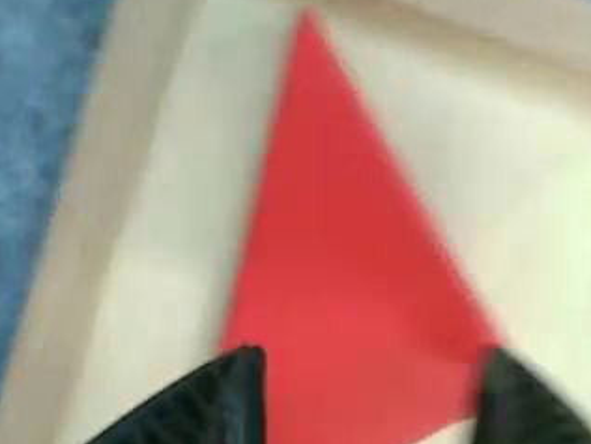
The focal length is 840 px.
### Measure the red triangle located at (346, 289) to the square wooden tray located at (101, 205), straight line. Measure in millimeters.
40 mm

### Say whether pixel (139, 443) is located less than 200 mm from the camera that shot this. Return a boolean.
True

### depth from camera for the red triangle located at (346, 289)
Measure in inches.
5.2 in

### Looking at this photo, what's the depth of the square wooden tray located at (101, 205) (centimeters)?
13.2 cm

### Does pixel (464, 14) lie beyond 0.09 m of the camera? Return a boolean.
True

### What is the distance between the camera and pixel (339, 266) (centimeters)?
13.1 cm

